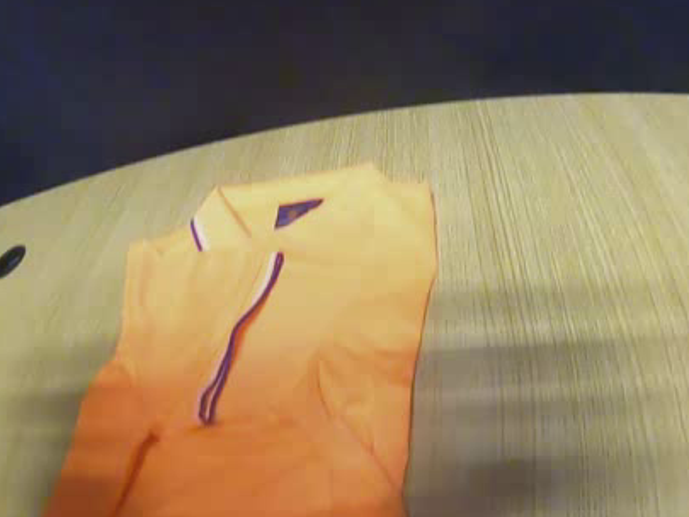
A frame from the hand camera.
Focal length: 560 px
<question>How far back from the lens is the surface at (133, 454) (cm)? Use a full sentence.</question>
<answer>Measured from the camera, the surface at (133, 454) is 30.1 cm away.</answer>
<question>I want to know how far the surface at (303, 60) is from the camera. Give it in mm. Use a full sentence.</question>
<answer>The distance from the camera to the surface at (303, 60) is 503 mm.</answer>
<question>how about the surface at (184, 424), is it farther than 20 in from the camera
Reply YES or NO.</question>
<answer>NO</answer>
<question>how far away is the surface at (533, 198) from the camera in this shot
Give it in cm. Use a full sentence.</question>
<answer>The camera sees the surface at (533, 198) at a depth of 40.0 cm.</answer>
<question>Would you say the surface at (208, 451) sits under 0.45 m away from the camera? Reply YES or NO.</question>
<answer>YES</answer>
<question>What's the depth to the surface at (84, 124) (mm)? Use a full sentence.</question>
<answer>The distance from the camera to the surface at (84, 124) is 576 mm.</answer>
